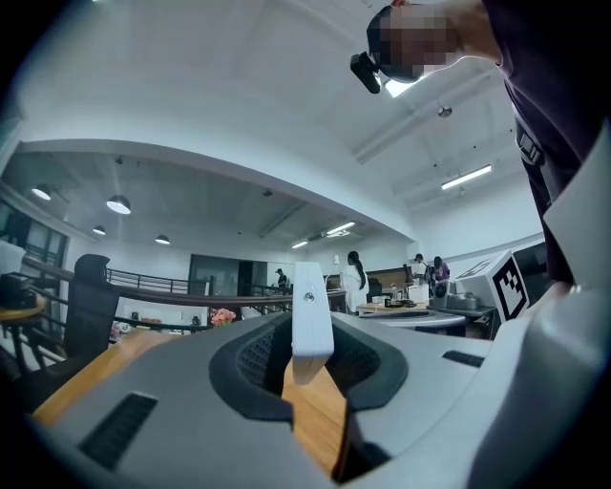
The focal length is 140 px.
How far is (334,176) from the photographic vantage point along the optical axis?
2.258 meters

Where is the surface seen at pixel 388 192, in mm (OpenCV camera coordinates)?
(2242, -1419, 3545)

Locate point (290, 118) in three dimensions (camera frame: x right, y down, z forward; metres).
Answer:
(-0.269, -2.130, 1.997)

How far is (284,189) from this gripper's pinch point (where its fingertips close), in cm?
184.6

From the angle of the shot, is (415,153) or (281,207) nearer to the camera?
(415,153)

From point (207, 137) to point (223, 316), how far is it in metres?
1.722

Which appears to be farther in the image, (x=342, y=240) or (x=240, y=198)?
(x=342, y=240)

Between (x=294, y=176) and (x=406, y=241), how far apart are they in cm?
434.5

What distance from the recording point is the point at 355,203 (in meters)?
2.409

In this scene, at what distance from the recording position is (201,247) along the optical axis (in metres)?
5.164

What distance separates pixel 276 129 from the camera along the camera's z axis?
1.767 m

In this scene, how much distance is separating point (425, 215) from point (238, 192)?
6.172 m

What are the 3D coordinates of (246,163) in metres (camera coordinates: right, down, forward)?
(-0.640, -0.860, 1.368)

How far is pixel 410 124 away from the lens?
1.926m

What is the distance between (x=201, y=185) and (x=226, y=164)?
3013mm

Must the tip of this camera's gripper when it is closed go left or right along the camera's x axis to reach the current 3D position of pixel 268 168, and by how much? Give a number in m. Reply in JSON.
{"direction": "left", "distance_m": 0.443}

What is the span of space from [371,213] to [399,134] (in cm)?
173.1

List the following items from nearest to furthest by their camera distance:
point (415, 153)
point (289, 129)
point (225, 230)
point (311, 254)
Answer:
point (289, 129)
point (415, 153)
point (225, 230)
point (311, 254)

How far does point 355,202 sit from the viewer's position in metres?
2.418

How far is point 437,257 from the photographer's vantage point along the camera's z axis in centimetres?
347.9

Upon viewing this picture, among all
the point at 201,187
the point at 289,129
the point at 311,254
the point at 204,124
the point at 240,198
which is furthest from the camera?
the point at 311,254

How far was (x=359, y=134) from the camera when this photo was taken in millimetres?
2466

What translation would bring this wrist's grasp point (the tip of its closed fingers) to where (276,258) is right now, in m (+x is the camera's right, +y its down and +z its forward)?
(-1.455, 0.642, 6.710)

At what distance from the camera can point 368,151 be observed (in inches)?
105.48

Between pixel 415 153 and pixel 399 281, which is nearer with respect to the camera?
pixel 415 153

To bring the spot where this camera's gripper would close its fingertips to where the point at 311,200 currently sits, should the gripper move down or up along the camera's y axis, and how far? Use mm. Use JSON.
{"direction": "up", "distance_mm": 687}

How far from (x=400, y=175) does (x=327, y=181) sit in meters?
2.771
